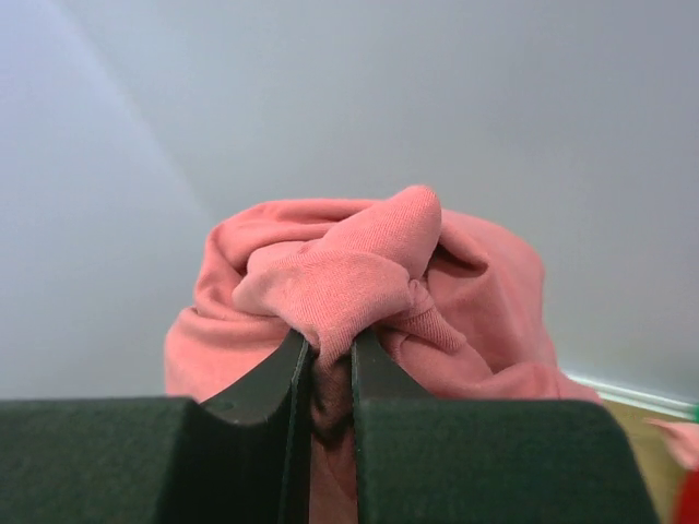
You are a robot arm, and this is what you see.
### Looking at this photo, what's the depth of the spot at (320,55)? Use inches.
about 20.1 in

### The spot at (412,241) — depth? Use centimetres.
about 13.3 cm

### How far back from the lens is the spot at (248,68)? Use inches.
about 23.0 in

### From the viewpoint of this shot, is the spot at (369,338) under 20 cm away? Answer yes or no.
yes

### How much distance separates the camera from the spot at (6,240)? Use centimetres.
about 67.5 cm

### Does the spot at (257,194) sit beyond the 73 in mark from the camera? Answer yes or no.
no

